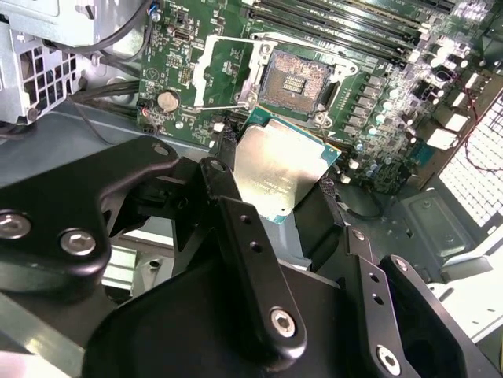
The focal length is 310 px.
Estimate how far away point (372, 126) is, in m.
0.316
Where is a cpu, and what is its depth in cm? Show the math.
Pixel: (284, 170)
Opposite edges: (236, 147), (311, 188)
Span in pixels = √((311 - 236)² + (188 - 147)²) = 85 px
Physical span ≈ 4.1 cm
Distance = focal length · physical span / span in pixels = 310 · 4.1 / 85 = 15.0 cm
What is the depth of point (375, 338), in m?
0.070
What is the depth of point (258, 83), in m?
0.295
